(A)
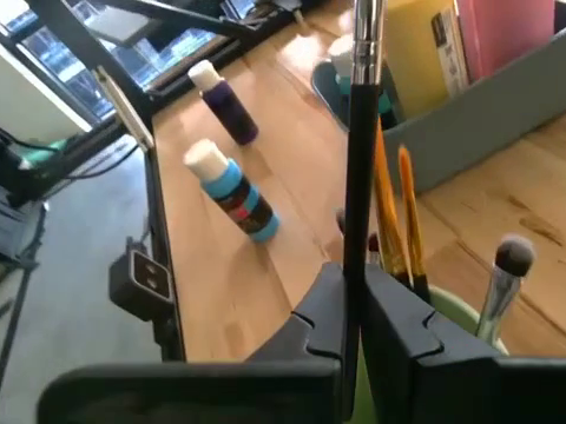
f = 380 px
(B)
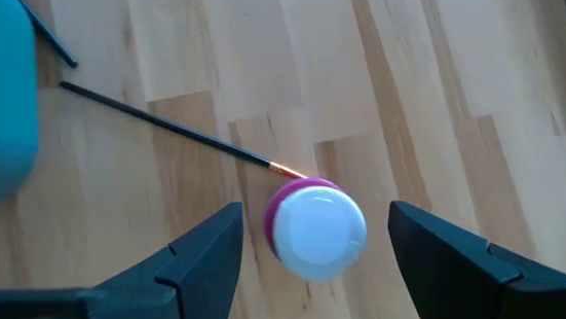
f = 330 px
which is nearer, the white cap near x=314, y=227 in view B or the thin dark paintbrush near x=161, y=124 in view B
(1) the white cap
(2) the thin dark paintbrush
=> 1
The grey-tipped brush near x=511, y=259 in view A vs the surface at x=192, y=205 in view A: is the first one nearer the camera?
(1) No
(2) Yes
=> 2
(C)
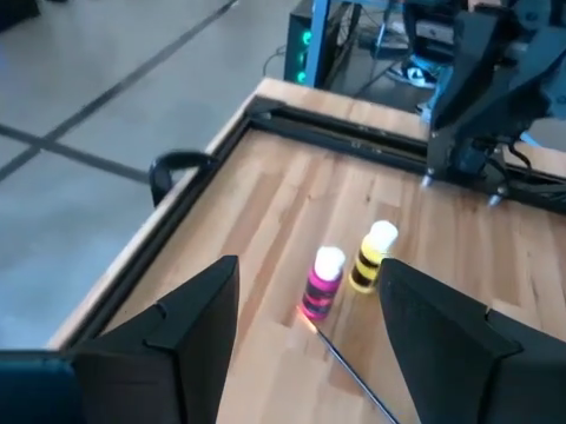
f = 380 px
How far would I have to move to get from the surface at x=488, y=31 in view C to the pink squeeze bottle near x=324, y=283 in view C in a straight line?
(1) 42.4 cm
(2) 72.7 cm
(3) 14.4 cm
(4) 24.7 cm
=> 4
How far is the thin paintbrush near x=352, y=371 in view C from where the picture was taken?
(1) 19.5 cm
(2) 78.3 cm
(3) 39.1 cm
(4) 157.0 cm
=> 3
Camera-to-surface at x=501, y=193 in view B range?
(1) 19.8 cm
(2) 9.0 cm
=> 1
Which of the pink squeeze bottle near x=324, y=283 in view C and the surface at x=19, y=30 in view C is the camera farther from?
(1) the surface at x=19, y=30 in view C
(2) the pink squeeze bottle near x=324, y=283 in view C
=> 1
